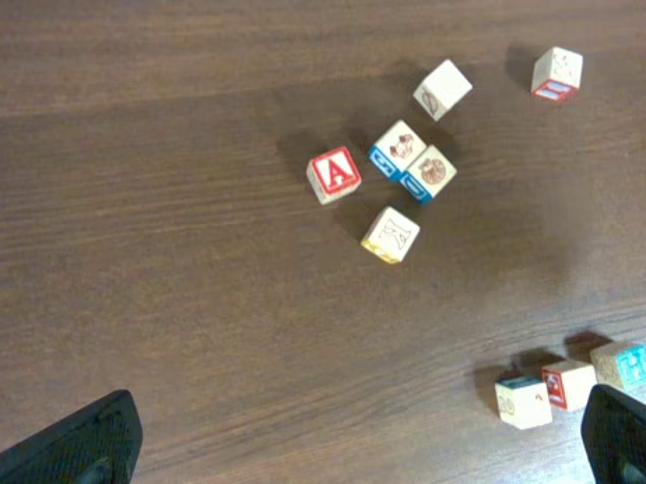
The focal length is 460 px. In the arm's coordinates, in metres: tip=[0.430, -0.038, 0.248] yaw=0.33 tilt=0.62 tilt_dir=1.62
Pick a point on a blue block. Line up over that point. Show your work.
Blue block: at (632, 361)
Going straight down, the gripper lands at: (295, 341)
Gap right in the image ≈ 0.265 m
Gap up in the image ≈ -0.014 m
Image right, in the arm's axes = (cos(yaw), sin(yaw)) = (cos(0.33), sin(0.33)) = (0.946, 0.324)
Image up, in the arm's axes = (-sin(yaw), cos(yaw)) = (-0.324, 0.946)
Move = gap right × image right + gap up × image up = 0.265 × (0.946, 0.324) + (-0.014) × (-0.324, 0.946) = (0.255, 0.073) m
Goal = tip + move = (0.430, -0.038) + (0.255, 0.073) = (0.685, 0.035) m
Distance to move = √(0.255² + 0.073²) = 0.265 m
Lined up before the move (within 0.02 m)? 0.265 ≥ 0.02, so no
